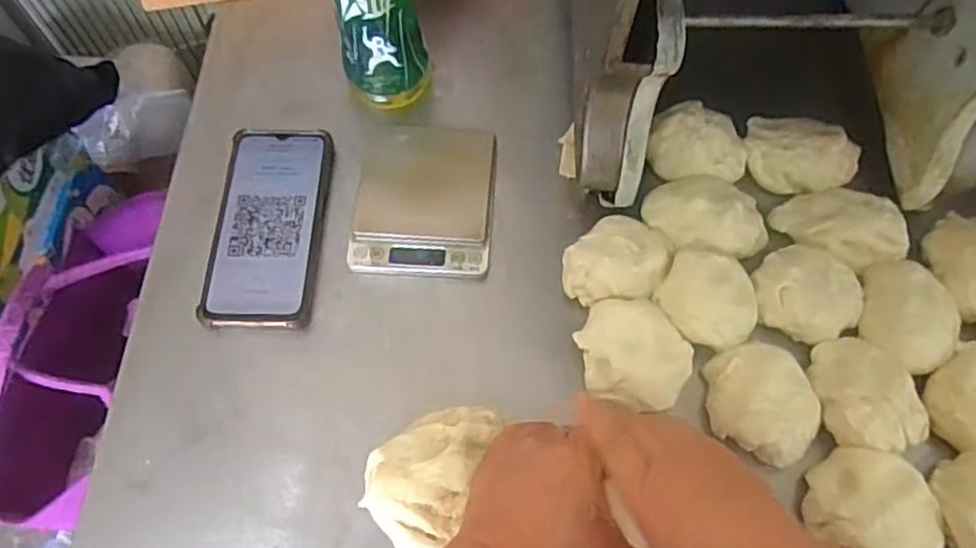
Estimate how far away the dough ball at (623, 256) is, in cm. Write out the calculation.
Edge pixels: (562, 260), (670, 260)
Real size across the line of sight ≈ 7.8 cm
Apparent size = 670 - 562 = 108 px
Focal length ≈ 710 px
Distance from the camera = focal length · real size / apparent size = 710 · 7.8 / 108 = 51.3 cm
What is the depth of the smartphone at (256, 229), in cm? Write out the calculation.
Edge pixels: (280, 131), (251, 327)
Real size across the line of sight ≈ 15.1 cm
Apparent size = √((280 - 251)² + (327 - 131)²) = 198 px
Distance from the camera = focal length · real size / apparent size = 710 · 15.1 / 198 = 54.1 cm
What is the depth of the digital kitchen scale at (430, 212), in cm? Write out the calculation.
Edge pixels: (420, 126), (420, 275)
Real size across the line of sight ≈ 11.5 cm
Apparent size = 275 - 126 = 149 px
Distance from the camera = focal length · real size / apparent size = 710 · 11.5 / 149 = 54.8 cm
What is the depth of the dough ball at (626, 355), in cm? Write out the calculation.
Edge pixels: (578, 348), (693, 348)
Real size across the line of sight ≈ 7.8 cm
Apparent size = 693 - 578 = 115 px
Distance from the camera = focal length · real size / apparent size = 710 · 7.8 / 115 = 48.2 cm
